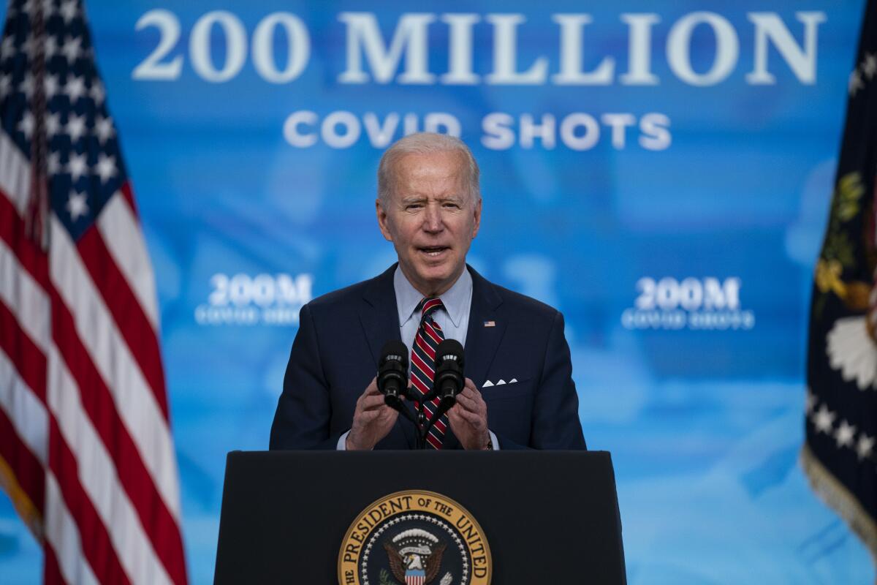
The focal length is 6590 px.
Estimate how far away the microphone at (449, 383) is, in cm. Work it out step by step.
Opposite edges: (452, 339), (440, 417)
Actual size across the line of sight ≈ 11.7 cm
Size in pixels = √((452 − 440)² + (417 − 339)²) = 79 px
Depth = focal length × actual size ÷ size in pixels = 6590 × 11.7 ÷ 79 = 976.0 cm
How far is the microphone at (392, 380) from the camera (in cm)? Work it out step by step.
Opposite edges: (395, 341), (394, 409)
Actual size across the line of sight ≈ 10.1 cm
Size in pixels = √((395 − 394)² + (409 − 341)²) = 68 px
Depth = focal length × actual size ÷ size in pixels = 6590 × 10.1 ÷ 68 = 978.8 cm
